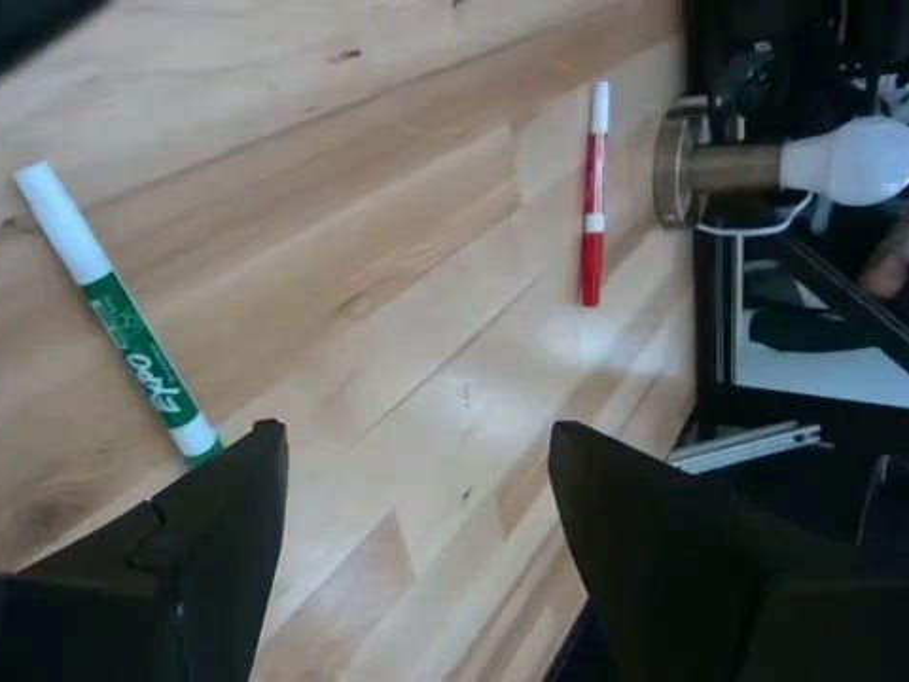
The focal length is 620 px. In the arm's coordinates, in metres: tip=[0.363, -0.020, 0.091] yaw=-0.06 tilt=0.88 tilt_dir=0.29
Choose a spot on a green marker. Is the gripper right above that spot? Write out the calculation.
Green marker: pixel (120, 336)
Going straight down, the gripper lands at: (154, 398)
Error right in the image ~ -0.009 m
Error up in the image ~ 0.017 m
Image right, in the arm's axes = (cos(yaw), sin(yaw)) = (cos(-0.06), sin(-0.06)) = (0.998, -0.060)
Image up, in the arm's axes = (-sin(yaw), cos(yaw)) = (0.060, 0.998)
Move = error right * image right + error up * image up = -0.009 * (0.998, -0.060) + 0.017 * (0.060, 0.998) = (-0.008, 0.018) m
Target = tip + move = (0.363, -0.020) + (-0.008, 0.018) = (0.355, -0.002) m
Length of the move = sqrt((-0.008)**2 + 0.018**2) = 0.01970 m
Lined up (within 0.02 m)? 0.01970 < 0.02, so yes
